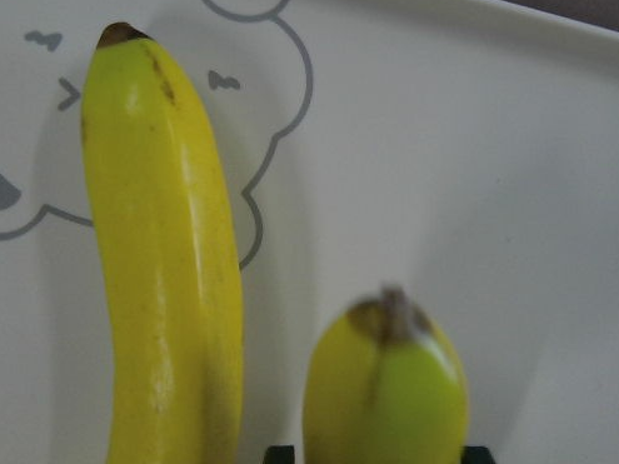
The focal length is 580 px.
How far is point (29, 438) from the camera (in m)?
0.189
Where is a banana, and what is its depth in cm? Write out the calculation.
Pixel: (158, 198)
Edges: (99, 249), (232, 238)
Size in pixels = √((232 - 99)² + (249 - 238)²) = 133 px
Physical size ≈ 3.6 cm
Depth = focal length × physical size / size in pixels = 580 × 3.6 / 133 = 15.7 cm
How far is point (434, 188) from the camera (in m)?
0.198
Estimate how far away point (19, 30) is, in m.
0.180
